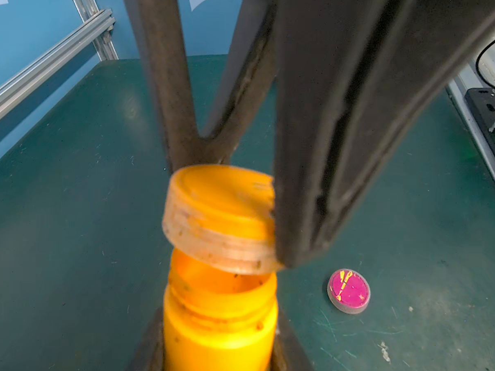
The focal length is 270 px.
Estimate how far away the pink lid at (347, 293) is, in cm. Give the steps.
Real size ~ 3.4 cm
Opposite edges: (342, 311), (354, 271)
Size in the image = sqrt((354 - 342)**2 + (311 - 271)**2) = 42 px
Distance = focal length * real size / size in the image = 270 * 3.4 / 42 = 21.9 cm
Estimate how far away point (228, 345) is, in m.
0.063
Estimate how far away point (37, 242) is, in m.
0.340
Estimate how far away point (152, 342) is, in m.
0.077
